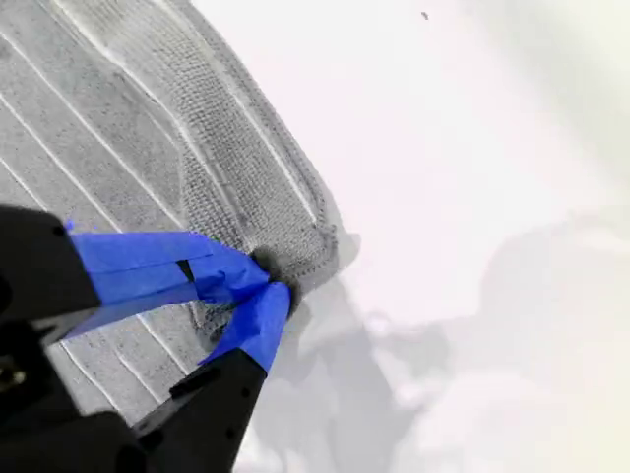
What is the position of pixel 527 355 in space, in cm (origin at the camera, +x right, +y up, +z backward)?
(6.8, -3.9, -14.6)

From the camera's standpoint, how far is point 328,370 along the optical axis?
170 millimetres

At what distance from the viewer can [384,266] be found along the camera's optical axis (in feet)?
0.507

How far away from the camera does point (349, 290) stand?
6.28 inches

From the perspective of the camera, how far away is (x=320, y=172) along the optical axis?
0.506 ft

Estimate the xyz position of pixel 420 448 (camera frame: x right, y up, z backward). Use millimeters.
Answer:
(37, -78, -163)

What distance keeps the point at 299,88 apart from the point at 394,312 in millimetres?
84

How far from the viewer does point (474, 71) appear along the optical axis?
5.31 inches

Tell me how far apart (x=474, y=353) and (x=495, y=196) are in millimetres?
53

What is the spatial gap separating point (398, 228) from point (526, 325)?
0.169 feet

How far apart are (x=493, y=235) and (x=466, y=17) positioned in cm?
6.6

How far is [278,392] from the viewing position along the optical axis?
0.598 feet

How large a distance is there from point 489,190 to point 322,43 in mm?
71

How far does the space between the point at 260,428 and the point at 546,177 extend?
0.484ft

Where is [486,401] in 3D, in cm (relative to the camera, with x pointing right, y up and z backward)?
(5.7, -5.7, -15.3)

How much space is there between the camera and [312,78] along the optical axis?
147 mm

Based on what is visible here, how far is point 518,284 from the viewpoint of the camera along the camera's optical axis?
14.3 cm

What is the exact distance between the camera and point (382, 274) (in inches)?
6.11
